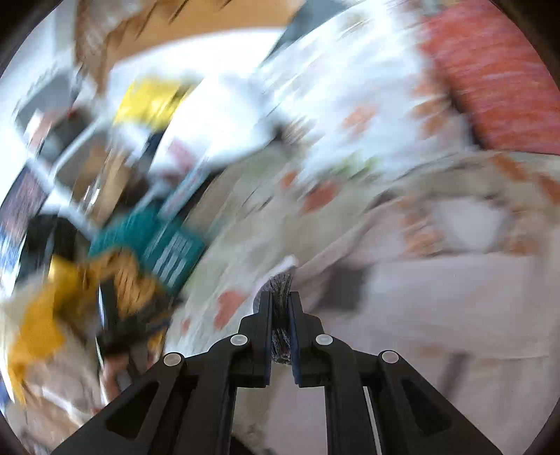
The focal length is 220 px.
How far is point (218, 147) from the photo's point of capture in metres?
0.645

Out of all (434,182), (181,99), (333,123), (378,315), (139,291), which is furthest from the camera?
(181,99)

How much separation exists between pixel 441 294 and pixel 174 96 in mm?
855

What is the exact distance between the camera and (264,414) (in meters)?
0.221

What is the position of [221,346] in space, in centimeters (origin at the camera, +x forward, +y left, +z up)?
(7.5, 2.2, -4.1)

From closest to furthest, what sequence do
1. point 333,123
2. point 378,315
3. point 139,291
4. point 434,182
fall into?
point 378,315
point 434,182
point 333,123
point 139,291

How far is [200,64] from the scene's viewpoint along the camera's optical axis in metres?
0.622

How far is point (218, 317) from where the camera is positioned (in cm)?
38.2

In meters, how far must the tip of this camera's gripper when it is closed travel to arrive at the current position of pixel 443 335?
0.208

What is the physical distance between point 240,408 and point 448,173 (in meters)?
0.527

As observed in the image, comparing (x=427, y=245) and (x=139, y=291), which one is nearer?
(x=427, y=245)

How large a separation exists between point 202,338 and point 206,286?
0.407 ft

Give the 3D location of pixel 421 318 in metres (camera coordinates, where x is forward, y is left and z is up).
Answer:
(0.206, -0.175, -0.095)

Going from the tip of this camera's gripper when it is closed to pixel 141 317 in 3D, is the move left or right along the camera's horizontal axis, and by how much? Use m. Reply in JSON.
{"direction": "left", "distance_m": 0.187}

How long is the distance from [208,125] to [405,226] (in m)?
0.620

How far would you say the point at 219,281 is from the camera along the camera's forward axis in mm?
447

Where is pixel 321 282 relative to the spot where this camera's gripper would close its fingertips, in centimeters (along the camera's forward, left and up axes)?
(19.8, -6.8, -3.1)

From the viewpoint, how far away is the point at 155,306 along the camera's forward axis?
10.15 inches

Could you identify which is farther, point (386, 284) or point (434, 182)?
point (434, 182)

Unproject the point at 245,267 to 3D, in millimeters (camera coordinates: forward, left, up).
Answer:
(437, 64, -56)

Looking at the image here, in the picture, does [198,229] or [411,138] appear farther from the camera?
[198,229]

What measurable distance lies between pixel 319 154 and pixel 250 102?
36.6 cm

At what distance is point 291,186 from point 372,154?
21.5 centimetres

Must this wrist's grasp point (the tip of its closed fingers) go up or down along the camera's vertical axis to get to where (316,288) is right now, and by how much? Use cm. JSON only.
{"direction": "down", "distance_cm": 3.9}

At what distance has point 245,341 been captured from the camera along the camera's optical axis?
0.256 ft

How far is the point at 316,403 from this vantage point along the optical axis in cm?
20.4

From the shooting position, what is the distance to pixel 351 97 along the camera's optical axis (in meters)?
0.339
